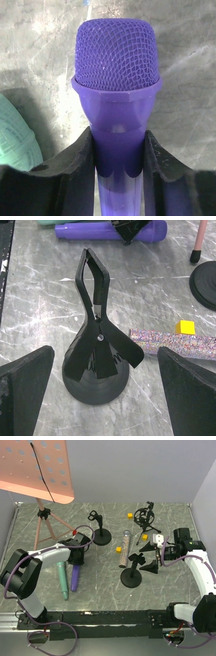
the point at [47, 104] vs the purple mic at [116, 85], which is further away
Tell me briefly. Looks like the point at [47, 104].
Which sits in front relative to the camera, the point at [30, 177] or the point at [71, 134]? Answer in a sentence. Pretty sure it's the point at [30, 177].
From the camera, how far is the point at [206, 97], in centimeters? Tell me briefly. Close to 13.1 centimetres.
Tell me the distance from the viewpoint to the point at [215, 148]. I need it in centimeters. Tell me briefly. Roughly 14.6 centimetres from the viewpoint.
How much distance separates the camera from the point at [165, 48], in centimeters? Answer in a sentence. It's 12.3 centimetres away.
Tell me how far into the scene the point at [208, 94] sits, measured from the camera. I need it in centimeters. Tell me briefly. Maybe 13.0 centimetres.
